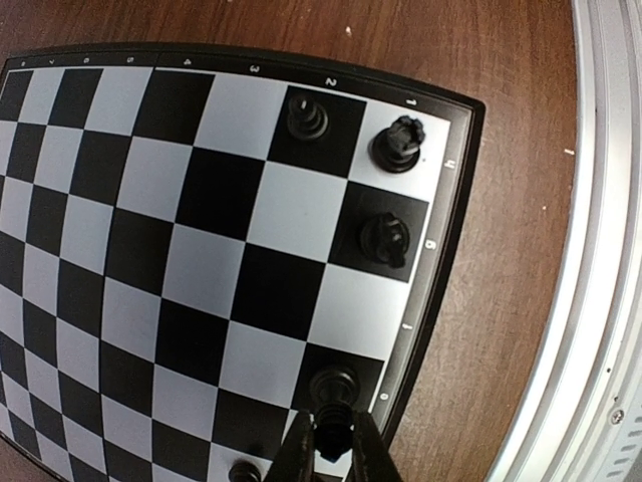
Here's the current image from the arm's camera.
How far off is point (508,463) from whoever took this picture (centimetres)? Answer in a sentence.
Answer:
The depth is 14.4 centimeters.
dist point (102,458) to point (506,368) (centimetres)? Answer in a sentence.
Answer:
They're about 22.3 centimeters apart.
Depth estimate for point (102,458), please. Answer in centimetres. Tell me briefly.
Answer:
Estimated at 13.8 centimeters.
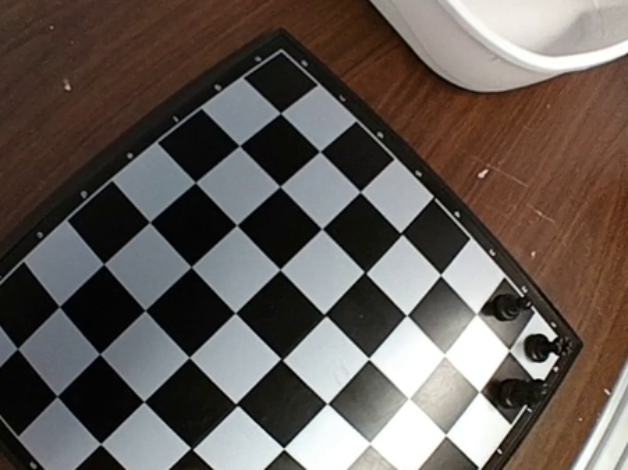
How far off is point (43,366) from whoever took this picture (centimetres)? Answer in a sentence.
Answer:
The depth is 19.7 centimeters.
dist point (277,298) to point (543,171) (centimetres)? Answer in a sentence.
Answer:
They're about 21.7 centimeters apart.
Depth estimate for point (277,298), please. Answer in centimetres. Tell me briefly.
Answer:
Estimated at 23.1 centimeters.
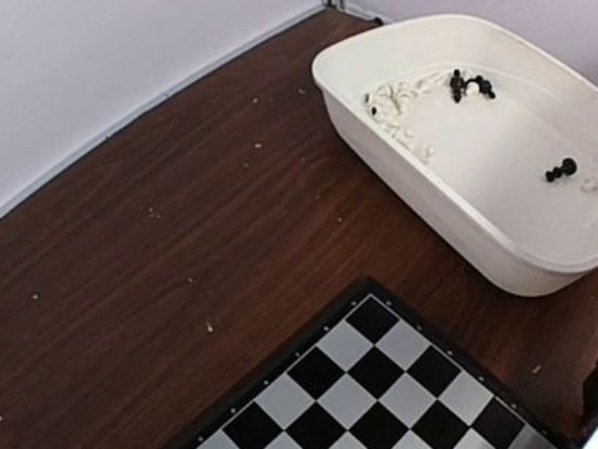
How far off is point (210,330) from whoever took this picture (centimetres)? Answer in a sentence.
Answer:
The depth is 39.4 centimeters.
dist point (177,263) to point (245,355) (centimetres)? Answer in a sentence.
Answer:
They're about 11.3 centimeters apart.
Depth estimate for point (245,355), please. Answer in centimetres. Tell me briefly.
Answer:
Estimated at 37.9 centimeters.
